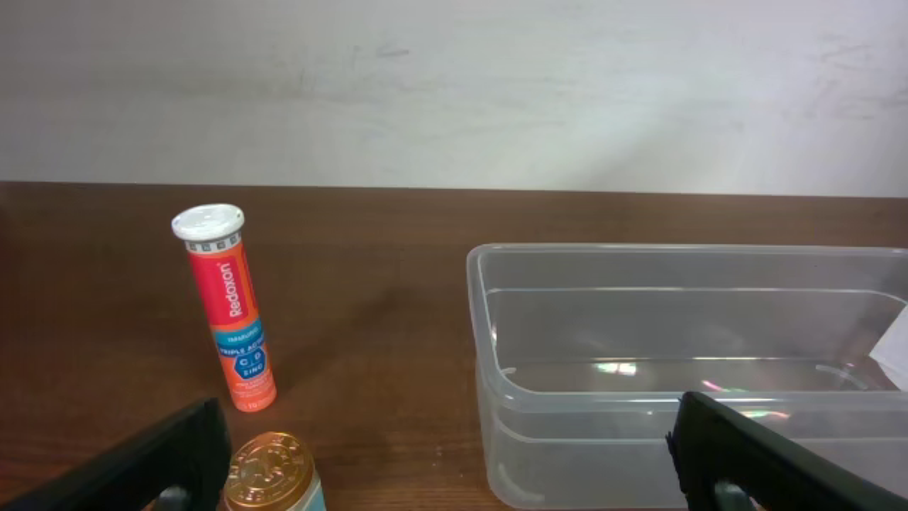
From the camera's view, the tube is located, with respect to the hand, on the left.
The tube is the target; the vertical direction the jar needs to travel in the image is up.
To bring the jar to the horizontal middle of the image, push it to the right.
